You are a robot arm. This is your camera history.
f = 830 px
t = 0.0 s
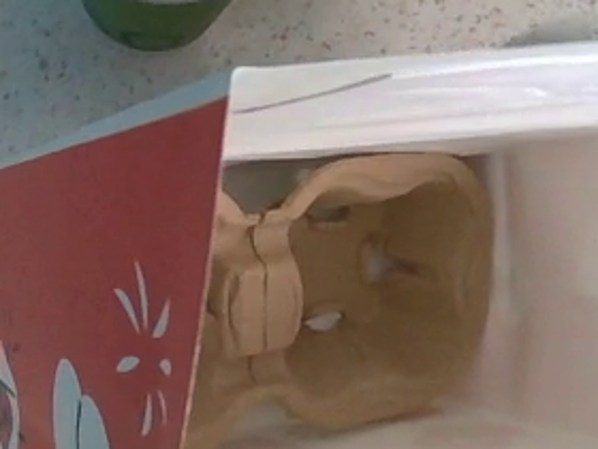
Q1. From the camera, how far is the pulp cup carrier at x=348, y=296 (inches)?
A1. 14.3

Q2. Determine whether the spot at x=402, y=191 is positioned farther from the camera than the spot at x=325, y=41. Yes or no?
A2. No

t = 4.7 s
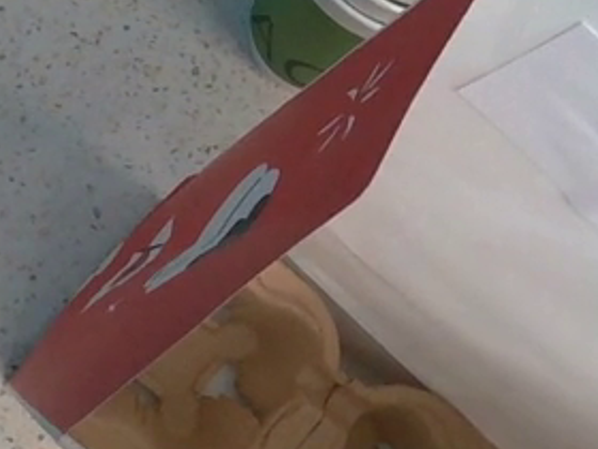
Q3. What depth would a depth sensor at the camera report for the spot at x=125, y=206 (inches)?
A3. 14.8

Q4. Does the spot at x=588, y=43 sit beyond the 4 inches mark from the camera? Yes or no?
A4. Yes

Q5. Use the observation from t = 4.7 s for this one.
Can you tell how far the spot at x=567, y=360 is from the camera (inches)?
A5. 10.2

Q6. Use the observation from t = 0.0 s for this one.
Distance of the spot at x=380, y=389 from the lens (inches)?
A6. 13.5

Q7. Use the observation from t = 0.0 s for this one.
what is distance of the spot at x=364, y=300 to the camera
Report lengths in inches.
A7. 14.4

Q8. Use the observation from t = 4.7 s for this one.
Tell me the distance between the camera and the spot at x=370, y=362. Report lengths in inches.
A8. 13.9

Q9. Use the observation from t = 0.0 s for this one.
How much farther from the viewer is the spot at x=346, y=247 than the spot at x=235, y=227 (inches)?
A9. 2.2

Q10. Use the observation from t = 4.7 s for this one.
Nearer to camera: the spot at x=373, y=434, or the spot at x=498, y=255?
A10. spot at x=498, y=255

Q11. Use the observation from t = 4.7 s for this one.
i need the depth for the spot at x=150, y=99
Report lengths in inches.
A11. 15.4

